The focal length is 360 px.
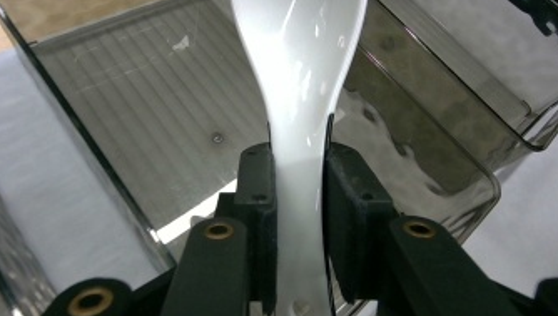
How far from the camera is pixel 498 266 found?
258 mm

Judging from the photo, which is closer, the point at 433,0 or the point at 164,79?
the point at 164,79

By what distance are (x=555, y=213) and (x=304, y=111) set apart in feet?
1.003

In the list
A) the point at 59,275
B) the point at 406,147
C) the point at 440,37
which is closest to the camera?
the point at 59,275

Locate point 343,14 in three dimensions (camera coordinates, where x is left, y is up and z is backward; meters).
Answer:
(-0.014, 0.032, -0.079)

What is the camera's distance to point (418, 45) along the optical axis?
228 millimetres

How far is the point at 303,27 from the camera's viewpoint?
7.9 centimetres

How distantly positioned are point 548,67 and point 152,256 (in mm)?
344

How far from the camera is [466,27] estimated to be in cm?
34.3

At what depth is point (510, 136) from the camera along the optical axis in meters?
0.212

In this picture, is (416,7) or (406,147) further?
(416,7)

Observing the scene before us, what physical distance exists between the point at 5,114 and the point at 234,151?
5.59 inches

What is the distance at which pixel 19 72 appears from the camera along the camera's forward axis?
0.227 metres

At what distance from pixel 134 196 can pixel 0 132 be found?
0.291 ft

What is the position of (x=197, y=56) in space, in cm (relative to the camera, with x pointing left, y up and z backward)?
(6.1, 7.7, -26.8)

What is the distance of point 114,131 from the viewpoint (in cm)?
22.4

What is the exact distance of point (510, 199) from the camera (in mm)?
288
